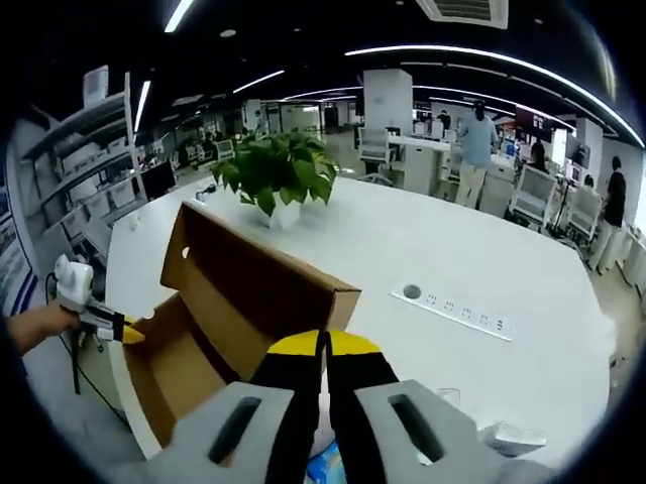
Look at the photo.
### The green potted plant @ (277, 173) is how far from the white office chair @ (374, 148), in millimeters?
I'd say 2797 mm.

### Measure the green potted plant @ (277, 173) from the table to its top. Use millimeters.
Its top is 271 mm up.

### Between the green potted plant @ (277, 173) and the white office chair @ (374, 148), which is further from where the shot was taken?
The white office chair, by depth.

